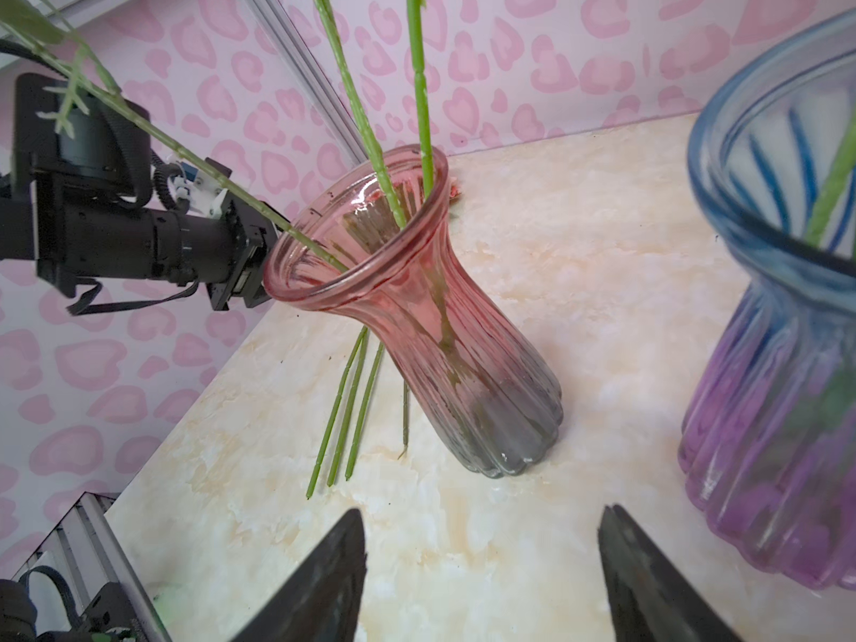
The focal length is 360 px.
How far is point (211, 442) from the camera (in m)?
0.48
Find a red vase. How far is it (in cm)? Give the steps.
Pixel: (485, 389)
Endpoints: (322, 194), (560, 404)
Size in pixels = sqrt((560 - 322)^2 + (404 - 194)^2) = 317 px
Real size: about 20.7 cm
Depth = focal length * real size / size in pixels = 360 * 20.7 / 317 = 23.5 cm
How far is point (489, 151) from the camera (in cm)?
62.9
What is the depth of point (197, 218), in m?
0.32
